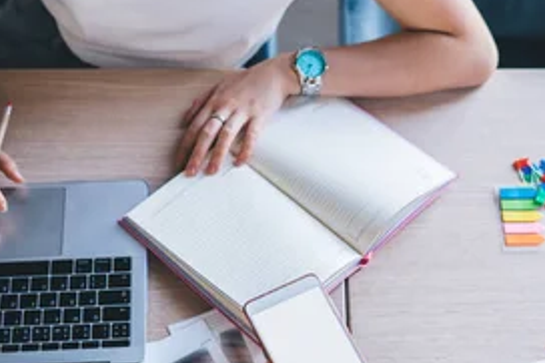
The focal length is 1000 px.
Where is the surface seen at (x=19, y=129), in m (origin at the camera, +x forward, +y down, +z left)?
(1.39, -0.07, 0.35)

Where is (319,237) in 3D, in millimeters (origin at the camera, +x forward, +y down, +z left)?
(1252, 71, -59)

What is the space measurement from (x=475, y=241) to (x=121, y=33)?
0.62 m

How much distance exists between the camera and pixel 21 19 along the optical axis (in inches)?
68.5

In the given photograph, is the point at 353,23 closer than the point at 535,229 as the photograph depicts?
No

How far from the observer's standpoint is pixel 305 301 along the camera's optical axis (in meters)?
1.18

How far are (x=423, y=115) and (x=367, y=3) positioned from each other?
0.37m

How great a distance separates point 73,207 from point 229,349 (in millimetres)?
287

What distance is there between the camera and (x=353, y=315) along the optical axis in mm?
1209

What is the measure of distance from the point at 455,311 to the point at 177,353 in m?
0.34

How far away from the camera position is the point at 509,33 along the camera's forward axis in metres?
1.83

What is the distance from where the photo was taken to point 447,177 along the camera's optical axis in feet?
4.31

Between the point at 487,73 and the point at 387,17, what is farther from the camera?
the point at 387,17

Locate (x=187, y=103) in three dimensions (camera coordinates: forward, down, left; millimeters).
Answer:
(1416, -110, 120)

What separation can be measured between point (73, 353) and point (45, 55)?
2.33 feet

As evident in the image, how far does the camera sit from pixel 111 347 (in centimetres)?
117

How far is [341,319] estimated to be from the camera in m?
1.19

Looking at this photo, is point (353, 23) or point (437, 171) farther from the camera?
point (353, 23)

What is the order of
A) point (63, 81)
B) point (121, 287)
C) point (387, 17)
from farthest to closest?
point (387, 17) > point (63, 81) > point (121, 287)

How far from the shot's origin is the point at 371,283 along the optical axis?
124cm

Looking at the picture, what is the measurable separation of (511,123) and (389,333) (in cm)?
38

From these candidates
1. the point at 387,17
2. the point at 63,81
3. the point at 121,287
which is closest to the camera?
the point at 121,287

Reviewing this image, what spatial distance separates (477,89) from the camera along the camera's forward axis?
1436 millimetres
